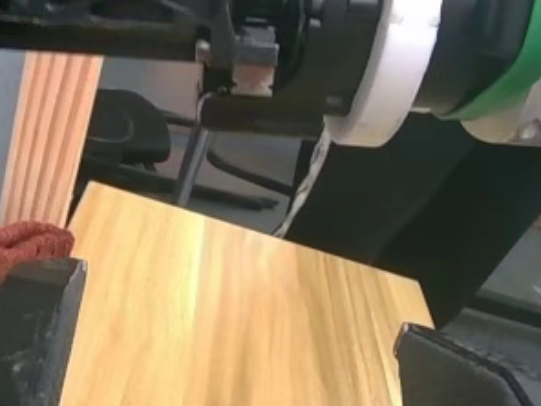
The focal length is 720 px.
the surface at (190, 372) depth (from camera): 42.5 cm
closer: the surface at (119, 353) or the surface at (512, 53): The surface at (512, 53)
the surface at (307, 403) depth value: 41.9 cm
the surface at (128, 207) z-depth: 58.2 cm
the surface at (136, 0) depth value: 13.4 cm
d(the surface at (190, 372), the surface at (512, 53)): 31.4 cm
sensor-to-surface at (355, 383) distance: 44.2 cm
